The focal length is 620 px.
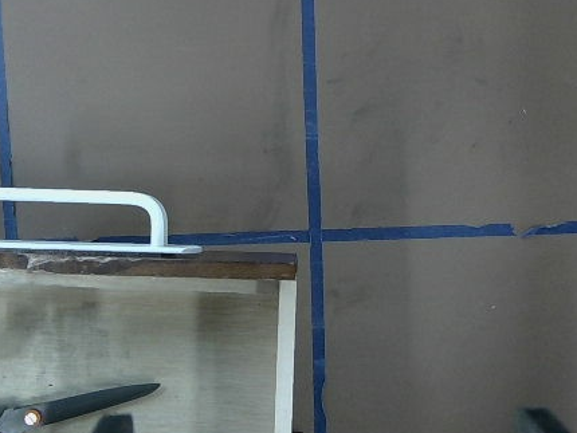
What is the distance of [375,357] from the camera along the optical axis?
0.506 m

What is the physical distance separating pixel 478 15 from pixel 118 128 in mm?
290

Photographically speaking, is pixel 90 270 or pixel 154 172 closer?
pixel 90 270

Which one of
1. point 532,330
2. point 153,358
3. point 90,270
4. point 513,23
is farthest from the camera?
point 532,330

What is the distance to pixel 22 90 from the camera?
48.2 centimetres

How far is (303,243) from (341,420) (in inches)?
5.90

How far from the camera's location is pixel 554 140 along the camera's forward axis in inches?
18.83

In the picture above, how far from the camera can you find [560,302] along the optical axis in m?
0.497

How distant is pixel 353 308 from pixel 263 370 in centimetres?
13.6

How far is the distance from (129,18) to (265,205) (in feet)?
0.589

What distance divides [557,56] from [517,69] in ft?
0.102

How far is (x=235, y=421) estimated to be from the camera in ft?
1.255

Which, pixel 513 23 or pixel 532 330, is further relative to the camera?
pixel 532 330

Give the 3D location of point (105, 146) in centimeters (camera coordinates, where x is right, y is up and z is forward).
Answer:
(-14.5, 5.5, 48.7)

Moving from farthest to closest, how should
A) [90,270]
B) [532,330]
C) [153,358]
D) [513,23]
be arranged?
1. [532,330]
2. [513,23]
3. [153,358]
4. [90,270]

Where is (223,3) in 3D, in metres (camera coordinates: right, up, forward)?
(-0.050, 0.164, 0.469)

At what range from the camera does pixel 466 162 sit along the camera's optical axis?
0.482 meters

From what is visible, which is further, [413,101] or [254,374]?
[413,101]

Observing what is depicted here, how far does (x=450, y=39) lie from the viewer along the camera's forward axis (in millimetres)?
469

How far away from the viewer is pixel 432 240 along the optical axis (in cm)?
49.2

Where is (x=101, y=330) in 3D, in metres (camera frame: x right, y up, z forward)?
(-0.114, -0.070, 0.380)

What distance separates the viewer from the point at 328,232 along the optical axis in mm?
493
